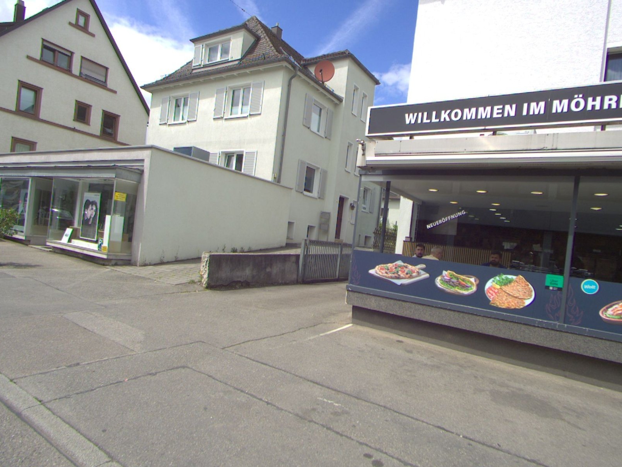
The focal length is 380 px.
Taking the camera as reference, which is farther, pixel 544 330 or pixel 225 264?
pixel 225 264

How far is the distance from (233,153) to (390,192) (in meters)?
11.7

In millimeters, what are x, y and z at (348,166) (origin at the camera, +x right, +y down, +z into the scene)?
(1978, -3302, 19864)

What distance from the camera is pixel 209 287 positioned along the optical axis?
8645mm

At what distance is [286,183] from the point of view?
16.4 metres

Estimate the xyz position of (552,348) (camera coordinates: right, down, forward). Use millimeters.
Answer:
(3188, 1460, 4916)

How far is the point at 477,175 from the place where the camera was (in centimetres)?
557

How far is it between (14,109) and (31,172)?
11.1 metres

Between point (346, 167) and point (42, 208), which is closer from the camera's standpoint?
point (42, 208)

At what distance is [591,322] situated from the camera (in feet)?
15.5

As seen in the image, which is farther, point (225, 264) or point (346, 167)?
point (346, 167)

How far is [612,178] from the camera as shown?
15.5ft

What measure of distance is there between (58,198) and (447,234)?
12675 mm

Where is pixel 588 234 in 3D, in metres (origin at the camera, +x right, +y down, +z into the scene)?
(9.64, 0.05, 12.99)

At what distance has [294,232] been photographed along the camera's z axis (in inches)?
678

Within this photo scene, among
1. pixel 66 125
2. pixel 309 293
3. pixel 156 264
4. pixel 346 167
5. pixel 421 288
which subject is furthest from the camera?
pixel 66 125

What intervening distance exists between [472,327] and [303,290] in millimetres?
5405

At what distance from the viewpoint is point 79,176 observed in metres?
10.9

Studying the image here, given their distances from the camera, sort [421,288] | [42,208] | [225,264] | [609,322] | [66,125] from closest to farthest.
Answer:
[609,322]
[421,288]
[225,264]
[42,208]
[66,125]

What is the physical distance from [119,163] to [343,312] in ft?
25.6

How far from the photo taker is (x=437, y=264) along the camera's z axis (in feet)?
19.2

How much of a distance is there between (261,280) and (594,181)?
7370mm

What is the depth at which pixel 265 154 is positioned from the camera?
15.9 m
